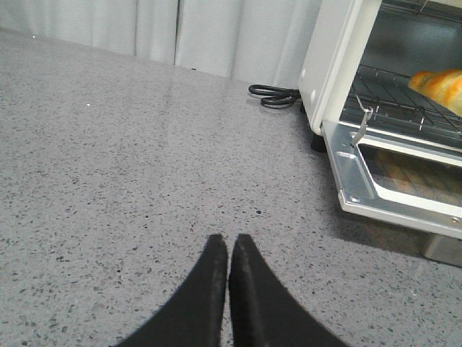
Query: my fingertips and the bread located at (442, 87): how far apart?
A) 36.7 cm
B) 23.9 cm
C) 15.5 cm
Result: A
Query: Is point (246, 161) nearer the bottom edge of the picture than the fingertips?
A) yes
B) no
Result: B
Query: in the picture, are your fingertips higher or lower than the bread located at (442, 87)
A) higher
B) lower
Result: B
